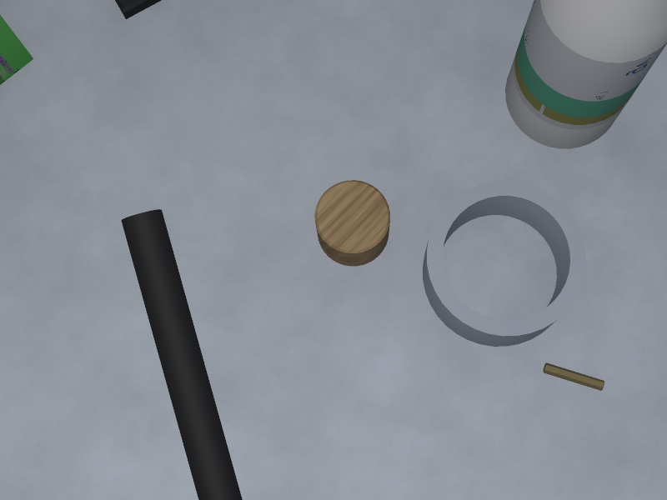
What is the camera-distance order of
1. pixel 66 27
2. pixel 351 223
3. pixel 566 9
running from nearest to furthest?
pixel 566 9, pixel 351 223, pixel 66 27

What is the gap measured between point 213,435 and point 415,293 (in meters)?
0.190

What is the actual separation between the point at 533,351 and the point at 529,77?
0.171m

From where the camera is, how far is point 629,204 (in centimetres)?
72.4

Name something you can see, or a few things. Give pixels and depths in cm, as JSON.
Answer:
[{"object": "cylinder", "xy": [353, 222], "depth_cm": 68.3}]

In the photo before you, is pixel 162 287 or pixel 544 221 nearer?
pixel 162 287

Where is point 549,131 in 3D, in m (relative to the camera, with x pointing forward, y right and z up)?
(0.708, 0.136, 0.075)

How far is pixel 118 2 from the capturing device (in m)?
0.749

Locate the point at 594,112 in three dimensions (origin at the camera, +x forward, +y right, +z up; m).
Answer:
(0.663, 0.154, 0.081)

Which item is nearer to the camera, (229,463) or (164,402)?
(229,463)

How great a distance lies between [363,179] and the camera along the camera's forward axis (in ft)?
2.404

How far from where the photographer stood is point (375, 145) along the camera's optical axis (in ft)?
2.419

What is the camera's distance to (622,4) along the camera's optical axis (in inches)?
21.14

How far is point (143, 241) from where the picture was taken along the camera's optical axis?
0.581m

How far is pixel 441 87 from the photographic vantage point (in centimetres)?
74.5

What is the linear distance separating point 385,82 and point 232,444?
0.256 metres

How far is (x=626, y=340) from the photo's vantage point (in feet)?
2.316

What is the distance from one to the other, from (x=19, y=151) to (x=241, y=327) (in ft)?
0.623
